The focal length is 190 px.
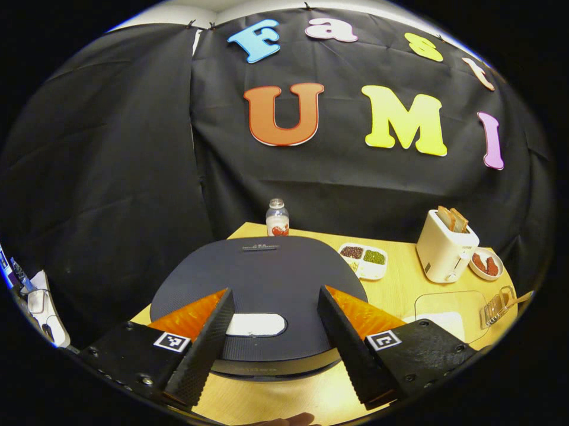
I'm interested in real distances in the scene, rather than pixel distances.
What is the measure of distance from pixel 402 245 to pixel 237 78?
3.310 ft

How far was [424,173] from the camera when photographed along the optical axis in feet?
1.730

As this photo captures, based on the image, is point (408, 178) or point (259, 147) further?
point (259, 147)

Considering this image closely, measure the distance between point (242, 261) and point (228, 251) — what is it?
0.119ft

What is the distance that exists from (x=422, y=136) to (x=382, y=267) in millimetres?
524

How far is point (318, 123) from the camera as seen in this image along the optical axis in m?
0.602

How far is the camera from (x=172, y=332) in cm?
7.3

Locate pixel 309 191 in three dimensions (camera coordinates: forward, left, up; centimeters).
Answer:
(69.9, -9.2, 8.9)

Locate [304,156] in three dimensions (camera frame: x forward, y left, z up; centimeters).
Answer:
(65.9, -7.5, 23.4)

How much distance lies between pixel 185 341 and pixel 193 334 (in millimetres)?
13

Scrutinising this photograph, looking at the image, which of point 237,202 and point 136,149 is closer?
point 136,149

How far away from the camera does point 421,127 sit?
1.547 ft

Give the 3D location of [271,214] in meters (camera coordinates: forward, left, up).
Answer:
(0.481, 0.034, -0.004)

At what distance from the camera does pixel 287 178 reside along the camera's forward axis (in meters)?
0.707

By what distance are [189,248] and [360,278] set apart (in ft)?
2.509

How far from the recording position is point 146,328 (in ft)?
0.214

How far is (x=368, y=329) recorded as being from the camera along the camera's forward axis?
0.083 meters

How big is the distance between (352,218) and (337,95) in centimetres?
52.5

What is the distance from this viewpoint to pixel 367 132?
21.99 inches

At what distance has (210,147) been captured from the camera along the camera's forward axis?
74.9cm
